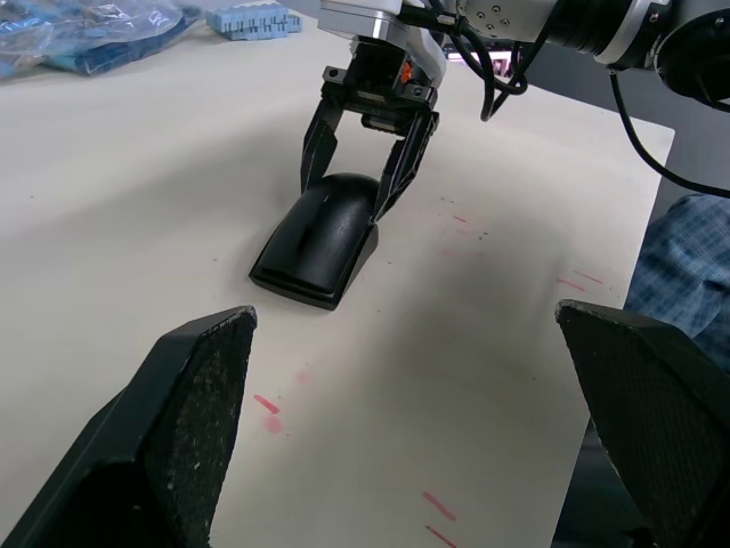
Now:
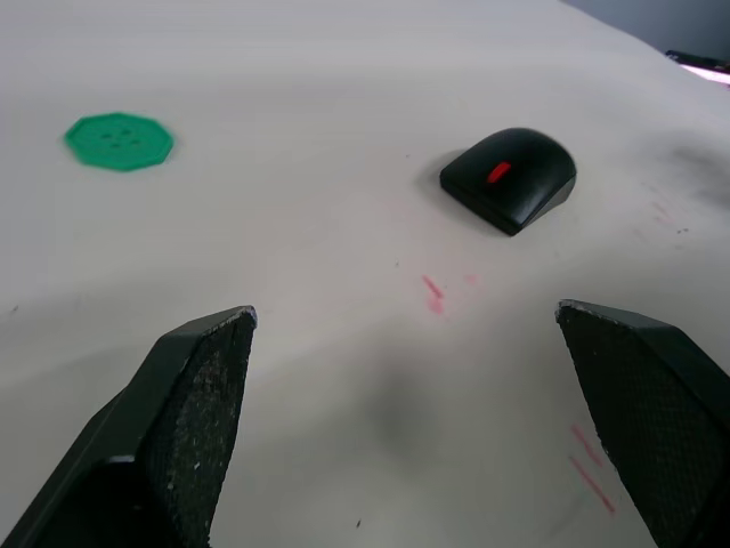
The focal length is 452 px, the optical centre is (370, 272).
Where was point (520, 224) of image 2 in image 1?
[337, 293]
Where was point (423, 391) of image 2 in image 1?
[278, 531]
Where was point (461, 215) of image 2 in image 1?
[280, 305]
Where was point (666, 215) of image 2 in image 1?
[466, 224]
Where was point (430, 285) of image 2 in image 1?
[263, 403]
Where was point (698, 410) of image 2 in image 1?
on the gripper
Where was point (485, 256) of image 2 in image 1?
[312, 342]
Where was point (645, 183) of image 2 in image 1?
[442, 197]
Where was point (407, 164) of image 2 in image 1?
[214, 268]
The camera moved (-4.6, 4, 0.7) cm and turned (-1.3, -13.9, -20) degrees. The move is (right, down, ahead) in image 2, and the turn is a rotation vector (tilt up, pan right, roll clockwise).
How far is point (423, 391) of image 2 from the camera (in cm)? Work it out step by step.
Match in image 1: (278, 531)
Lens distortion: small
Corrected for the turn = (278, 531) rotated by (1.3, 13.9, 20) degrees = (311, 482)
Parallax in x = 311 − 423 = -112 px
Pixels from centre = 311 − 370 = -59 px
Depth = (focal length × move right − pixels from centre × move ahead) / parallax = (452 × (-4.6) − (-59) × 0.7) / (-112) = (-2079.2 − (-41.3)) / (-112) = -2037.9 / (-112) = 18.2 cm
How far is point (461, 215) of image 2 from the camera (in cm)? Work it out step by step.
Match in image 1: (280, 305)
Lens distortion: small
Corrected for the turn = (280, 305) rotated by (1.3, 13.9, 20) degrees = (385, 281)
Parallax in x = 385 − 461 = -76 px
Pixels from centre = 385 − 370 = 15 px
Depth = (focal length × move right − pixels from centre × move ahead) / parallax = (452 × (-4.6) − 15 × 0.7) / (-76) = (-2079.2 − 10.5) / (-76) = -2089.7 / (-76) = 27.5 cm
